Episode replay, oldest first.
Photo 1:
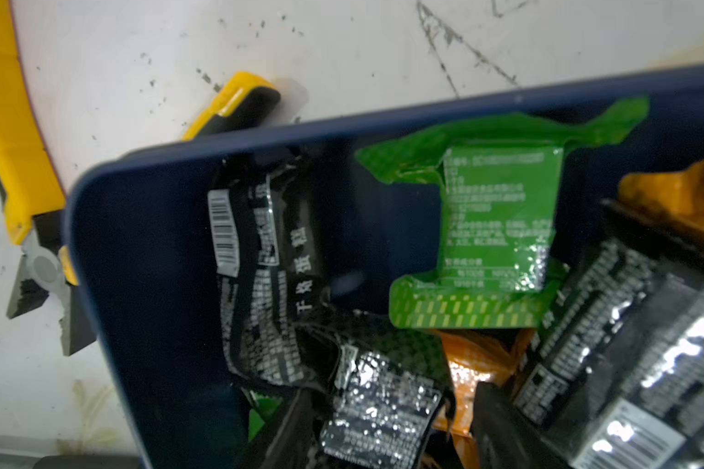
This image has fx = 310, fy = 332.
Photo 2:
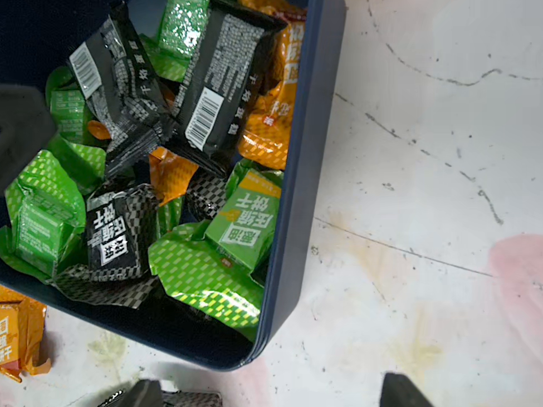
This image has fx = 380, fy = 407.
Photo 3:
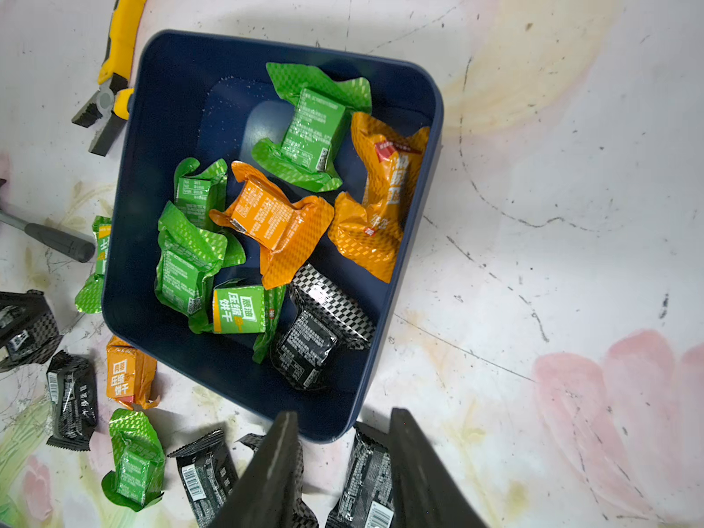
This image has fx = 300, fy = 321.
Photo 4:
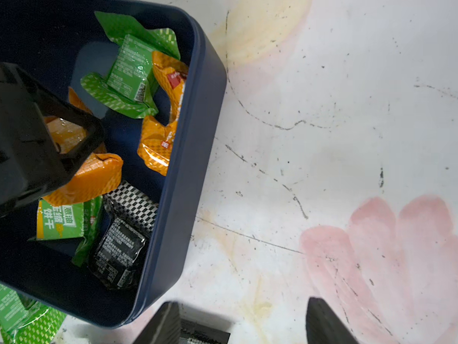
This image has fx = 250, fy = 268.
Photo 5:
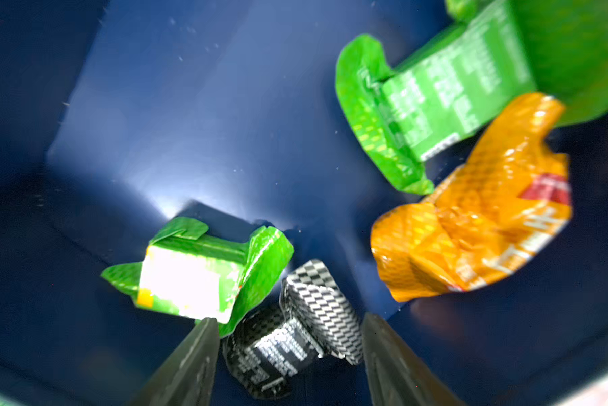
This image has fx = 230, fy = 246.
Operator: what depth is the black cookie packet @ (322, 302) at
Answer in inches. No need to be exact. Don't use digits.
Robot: Four inches
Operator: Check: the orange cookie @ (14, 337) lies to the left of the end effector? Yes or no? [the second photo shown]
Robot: Yes
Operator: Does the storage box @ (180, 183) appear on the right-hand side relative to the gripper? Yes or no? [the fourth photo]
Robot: No
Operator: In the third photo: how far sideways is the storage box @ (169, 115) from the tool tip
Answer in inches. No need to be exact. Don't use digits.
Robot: Five inches to the left
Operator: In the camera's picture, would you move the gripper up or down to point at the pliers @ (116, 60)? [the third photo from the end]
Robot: Up
